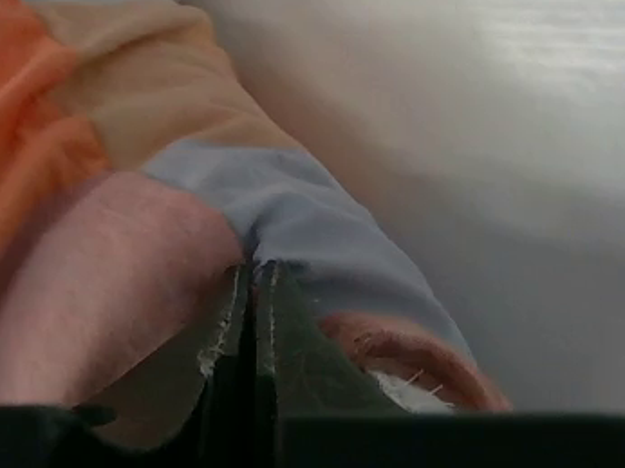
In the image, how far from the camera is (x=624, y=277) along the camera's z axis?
193 millimetres

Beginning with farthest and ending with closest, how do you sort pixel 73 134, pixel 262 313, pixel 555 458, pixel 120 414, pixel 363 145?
pixel 363 145 > pixel 73 134 > pixel 262 313 > pixel 120 414 > pixel 555 458

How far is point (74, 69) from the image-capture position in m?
0.186

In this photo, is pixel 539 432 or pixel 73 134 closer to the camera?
pixel 539 432

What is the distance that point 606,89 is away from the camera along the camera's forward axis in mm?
189

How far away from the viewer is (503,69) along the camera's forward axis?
0.692 ft

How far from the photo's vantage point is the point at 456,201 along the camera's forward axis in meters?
0.230

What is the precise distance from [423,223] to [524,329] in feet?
0.156

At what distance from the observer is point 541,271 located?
8.30 inches

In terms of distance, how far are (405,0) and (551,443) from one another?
21.9 centimetres

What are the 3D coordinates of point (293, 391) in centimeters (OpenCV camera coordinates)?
(-0.2, 1.8, 8.3)

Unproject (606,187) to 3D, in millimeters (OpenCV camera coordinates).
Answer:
(78, -13, 193)

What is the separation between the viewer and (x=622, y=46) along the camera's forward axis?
184mm

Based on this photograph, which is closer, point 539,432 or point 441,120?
point 539,432

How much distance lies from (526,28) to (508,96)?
20 millimetres

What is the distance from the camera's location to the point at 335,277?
0.482 ft

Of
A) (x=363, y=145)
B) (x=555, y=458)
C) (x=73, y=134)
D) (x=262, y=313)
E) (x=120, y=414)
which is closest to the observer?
(x=555, y=458)

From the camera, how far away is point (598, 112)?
191 millimetres

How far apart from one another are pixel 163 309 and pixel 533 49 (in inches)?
5.04

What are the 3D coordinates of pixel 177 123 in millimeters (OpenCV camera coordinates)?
(-35, -28, 182)

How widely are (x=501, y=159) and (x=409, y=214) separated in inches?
1.62

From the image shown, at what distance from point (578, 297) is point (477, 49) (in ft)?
0.258

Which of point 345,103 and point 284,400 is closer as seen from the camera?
point 284,400
